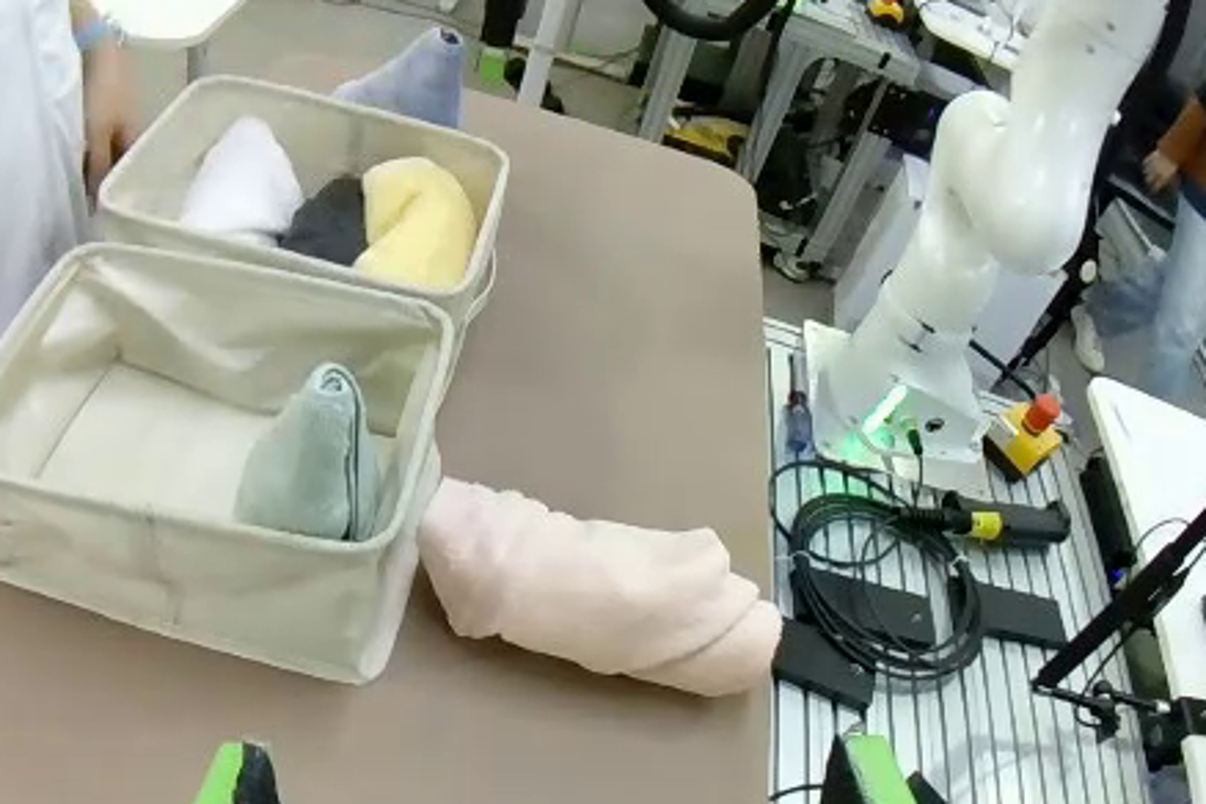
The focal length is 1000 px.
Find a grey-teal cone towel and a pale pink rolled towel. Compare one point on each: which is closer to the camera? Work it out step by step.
Grey-teal cone towel: pixel (312, 458), depth ≈ 50.1 cm
Pale pink rolled towel: pixel (601, 598), depth ≈ 59.9 cm
Depths: 50.1 < 59.9
Closer to the camera: grey-teal cone towel
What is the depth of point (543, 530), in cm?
62.1
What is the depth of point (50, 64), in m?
0.707
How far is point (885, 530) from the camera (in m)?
1.026
